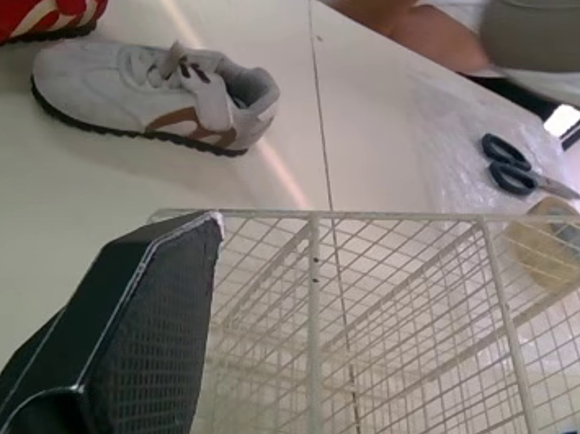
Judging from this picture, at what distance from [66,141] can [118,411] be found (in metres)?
0.376

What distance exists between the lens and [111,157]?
430 mm

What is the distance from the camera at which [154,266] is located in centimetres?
7.8

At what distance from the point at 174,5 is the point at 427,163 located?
10.91 inches

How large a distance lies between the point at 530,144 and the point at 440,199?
0.256 m

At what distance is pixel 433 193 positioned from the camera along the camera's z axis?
23.87 inches

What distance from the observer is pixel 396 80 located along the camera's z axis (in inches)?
27.61

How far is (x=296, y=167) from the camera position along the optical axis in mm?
522

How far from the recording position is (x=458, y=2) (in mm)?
898

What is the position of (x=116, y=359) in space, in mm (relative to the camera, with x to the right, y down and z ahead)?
(-17, 14, 67)

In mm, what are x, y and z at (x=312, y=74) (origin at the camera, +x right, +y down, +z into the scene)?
(23, -137, 612)

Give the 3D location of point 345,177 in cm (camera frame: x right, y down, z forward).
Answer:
(4.8, -3.5, 54.9)

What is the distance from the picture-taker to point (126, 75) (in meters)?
0.421

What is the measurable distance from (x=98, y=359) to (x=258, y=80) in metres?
0.414

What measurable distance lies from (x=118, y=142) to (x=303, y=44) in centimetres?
26.1

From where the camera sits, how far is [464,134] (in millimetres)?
715

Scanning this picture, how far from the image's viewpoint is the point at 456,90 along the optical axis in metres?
0.770
